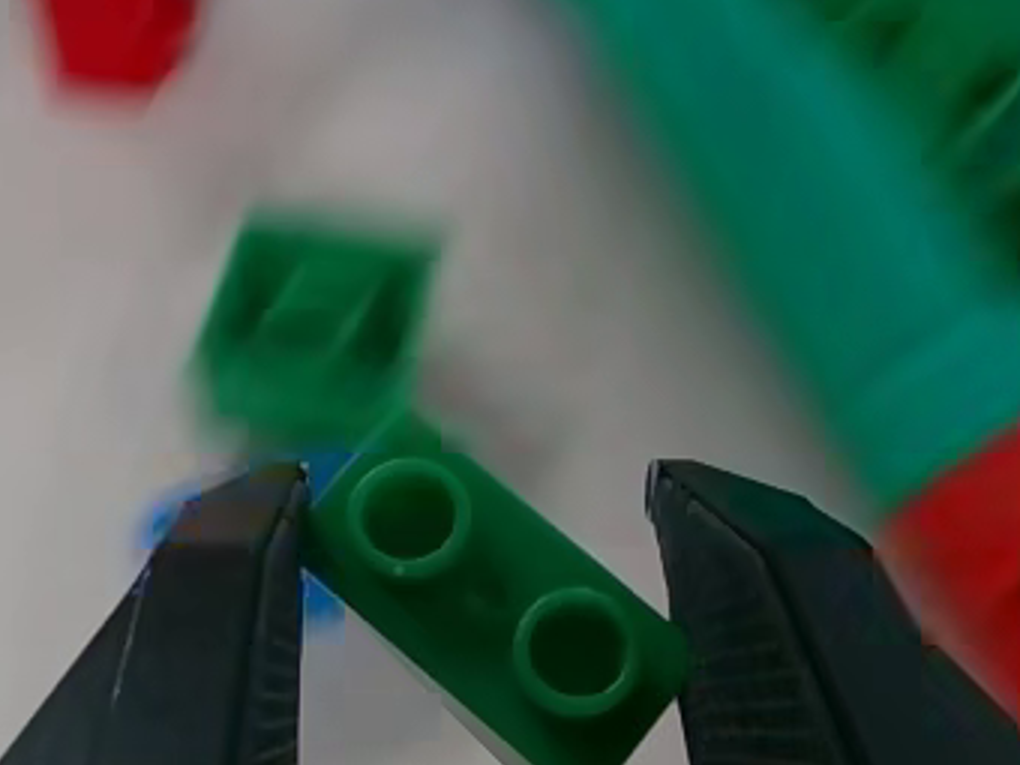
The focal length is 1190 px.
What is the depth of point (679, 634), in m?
0.09
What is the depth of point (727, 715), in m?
0.09
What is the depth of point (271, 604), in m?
0.08
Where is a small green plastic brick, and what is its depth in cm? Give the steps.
Position in the image: (556, 667)
Opposite edges: (333, 481), (640, 741)
Apparent size = sqrt((640 - 333)**2 + (741 - 481)**2) = 402 px
Physical size ~ 3.1 cm
Distance = focal length * physical size / apparent size = 1190 * 3.1 / 402 = 9.2 cm
